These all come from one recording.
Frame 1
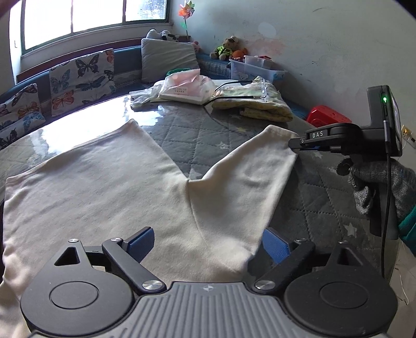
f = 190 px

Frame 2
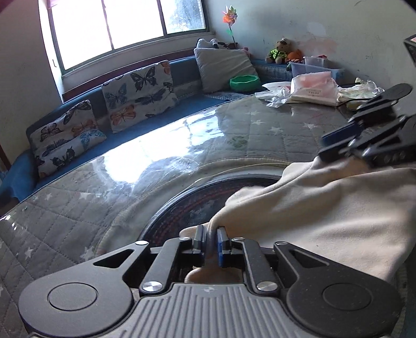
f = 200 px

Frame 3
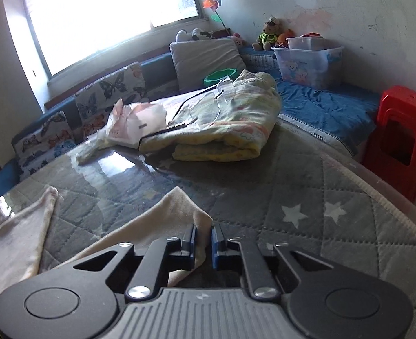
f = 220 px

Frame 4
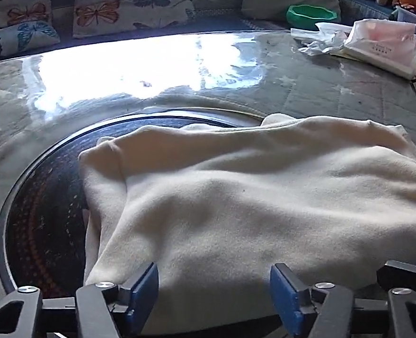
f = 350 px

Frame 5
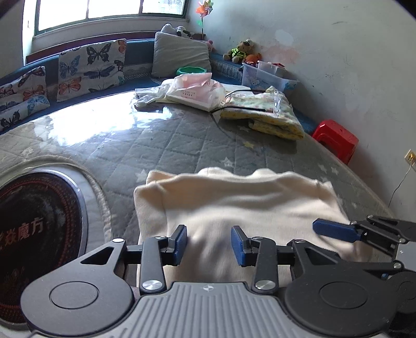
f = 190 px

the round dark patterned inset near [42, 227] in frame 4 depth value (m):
0.218
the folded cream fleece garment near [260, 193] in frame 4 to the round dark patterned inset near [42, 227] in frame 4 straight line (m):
0.148
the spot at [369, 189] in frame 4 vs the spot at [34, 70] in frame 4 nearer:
spot at [369, 189] in frame 4
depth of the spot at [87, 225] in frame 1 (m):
0.186
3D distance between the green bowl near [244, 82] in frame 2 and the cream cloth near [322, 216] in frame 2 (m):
1.552
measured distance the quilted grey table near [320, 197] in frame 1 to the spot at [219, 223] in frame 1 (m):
0.160
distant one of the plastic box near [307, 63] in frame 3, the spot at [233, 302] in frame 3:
plastic box near [307, 63] in frame 3
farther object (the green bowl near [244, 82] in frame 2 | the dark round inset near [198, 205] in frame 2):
green bowl
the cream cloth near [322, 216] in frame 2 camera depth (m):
0.154
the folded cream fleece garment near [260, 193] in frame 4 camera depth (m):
0.223
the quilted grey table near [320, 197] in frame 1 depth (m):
0.248
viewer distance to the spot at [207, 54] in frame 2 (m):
1.671
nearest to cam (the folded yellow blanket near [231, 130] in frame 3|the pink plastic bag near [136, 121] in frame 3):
folded yellow blanket
